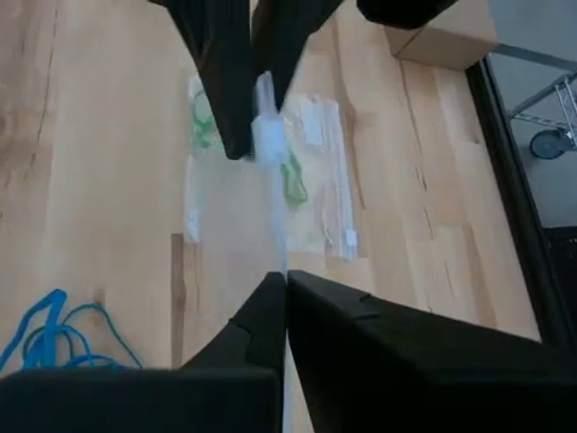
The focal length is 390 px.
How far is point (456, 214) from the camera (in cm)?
39.9
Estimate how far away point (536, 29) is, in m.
1.99
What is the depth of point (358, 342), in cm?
6.3
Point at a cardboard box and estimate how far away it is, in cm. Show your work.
Position in the image: (452, 42)
Endpoints: (400, 58), (493, 22)
Size in pixels = √((493 - 400)² + (58 - 22)²) = 100 px
Physical size ≈ 11.0 cm
Distance from the camera = focal length × physical size / size in pixels = 390 × 11.0 / 100 = 42.9 cm
